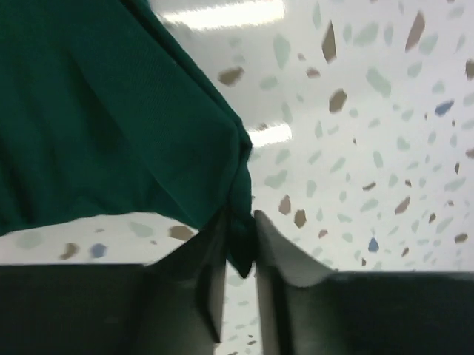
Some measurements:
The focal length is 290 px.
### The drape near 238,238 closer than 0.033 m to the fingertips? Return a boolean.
True

